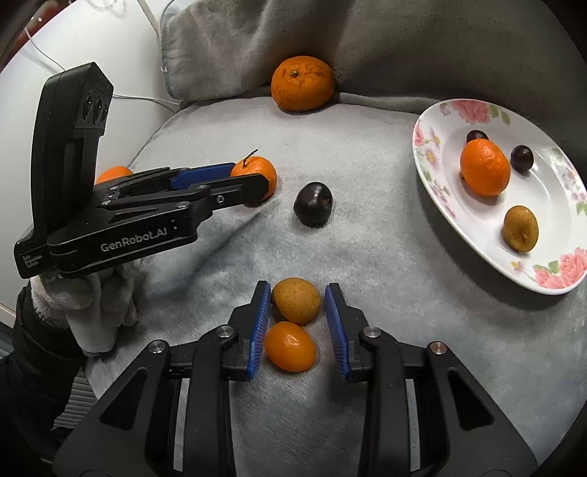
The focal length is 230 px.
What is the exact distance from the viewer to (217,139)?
250 millimetres

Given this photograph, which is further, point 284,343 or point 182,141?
point 182,141

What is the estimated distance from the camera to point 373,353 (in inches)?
2.71

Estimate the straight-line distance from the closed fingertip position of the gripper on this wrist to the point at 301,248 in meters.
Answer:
0.031

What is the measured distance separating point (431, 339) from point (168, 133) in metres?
0.440

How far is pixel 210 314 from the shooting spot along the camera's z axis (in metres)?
0.138

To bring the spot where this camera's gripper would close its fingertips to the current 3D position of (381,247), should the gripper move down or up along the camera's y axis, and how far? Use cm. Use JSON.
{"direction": "up", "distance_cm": 2.7}

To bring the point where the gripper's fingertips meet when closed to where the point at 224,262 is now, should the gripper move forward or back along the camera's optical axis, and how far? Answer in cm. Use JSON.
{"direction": "forward", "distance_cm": 2.8}

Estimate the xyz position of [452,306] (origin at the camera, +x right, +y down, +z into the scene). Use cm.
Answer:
(8.8, 4.2, 9.9)

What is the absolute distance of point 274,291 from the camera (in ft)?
0.396

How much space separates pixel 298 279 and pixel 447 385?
0.091 metres

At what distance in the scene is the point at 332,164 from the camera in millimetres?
175

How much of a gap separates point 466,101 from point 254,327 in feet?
0.781

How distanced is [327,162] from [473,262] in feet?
0.438

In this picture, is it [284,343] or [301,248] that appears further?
[301,248]

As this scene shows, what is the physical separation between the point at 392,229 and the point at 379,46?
17.7cm

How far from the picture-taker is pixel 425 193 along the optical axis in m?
0.139

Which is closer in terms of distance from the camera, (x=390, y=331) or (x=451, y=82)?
(x=390, y=331)

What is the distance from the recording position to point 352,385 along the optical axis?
3.69 inches

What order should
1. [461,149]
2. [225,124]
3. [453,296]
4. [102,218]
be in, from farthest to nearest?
[225,124], [461,149], [453,296], [102,218]

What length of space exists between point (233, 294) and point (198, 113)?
325 millimetres

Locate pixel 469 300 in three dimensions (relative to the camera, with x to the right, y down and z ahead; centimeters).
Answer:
(9.9, 3.9, 9.6)

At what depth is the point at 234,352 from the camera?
70 mm

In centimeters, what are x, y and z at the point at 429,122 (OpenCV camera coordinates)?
(10.3, -8.4, 13.6)

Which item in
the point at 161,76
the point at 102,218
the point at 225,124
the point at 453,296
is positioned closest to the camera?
the point at 102,218

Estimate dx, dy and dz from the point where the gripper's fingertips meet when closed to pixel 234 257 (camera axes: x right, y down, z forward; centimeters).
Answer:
(-4.4, -1.8, 2.7)

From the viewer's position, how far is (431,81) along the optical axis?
0.505ft
